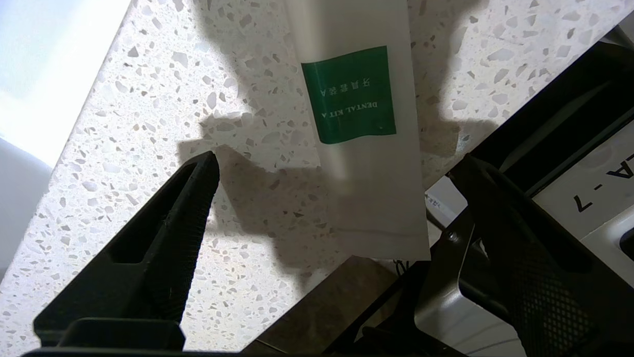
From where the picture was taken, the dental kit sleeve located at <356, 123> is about 111 mm away.
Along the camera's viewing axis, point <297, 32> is 102 mm out.
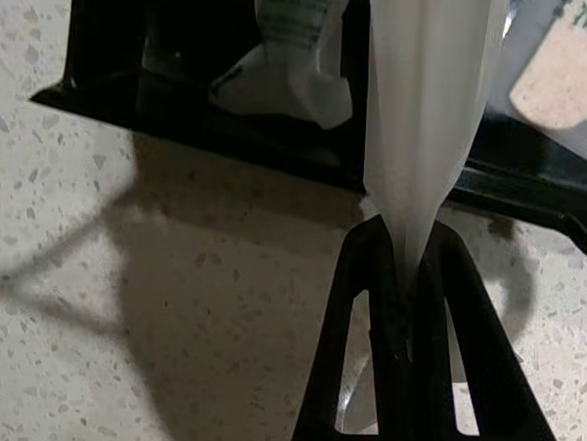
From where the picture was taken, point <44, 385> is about 239 mm away.
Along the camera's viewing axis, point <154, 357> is 229 mm out.
